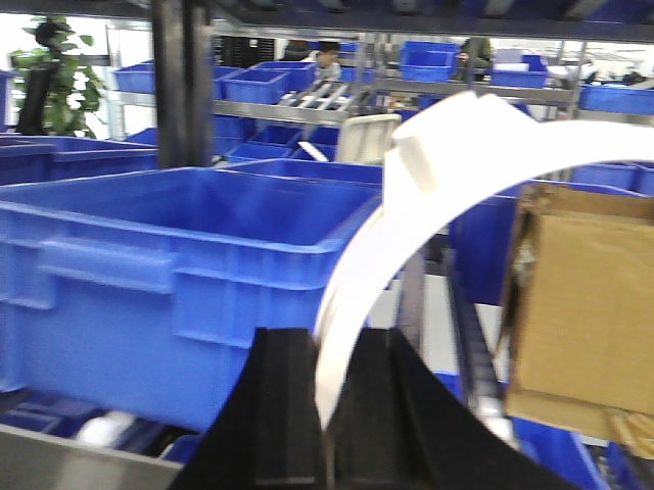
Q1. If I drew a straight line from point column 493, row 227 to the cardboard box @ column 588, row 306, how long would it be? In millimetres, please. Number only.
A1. 341

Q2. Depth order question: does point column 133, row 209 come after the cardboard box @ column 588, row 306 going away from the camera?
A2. Yes.

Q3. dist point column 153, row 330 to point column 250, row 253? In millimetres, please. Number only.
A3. 102

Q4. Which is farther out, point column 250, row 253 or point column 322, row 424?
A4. point column 250, row 253

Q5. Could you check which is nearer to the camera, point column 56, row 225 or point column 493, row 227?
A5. point column 56, row 225

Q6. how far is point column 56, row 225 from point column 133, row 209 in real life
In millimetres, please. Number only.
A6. 255

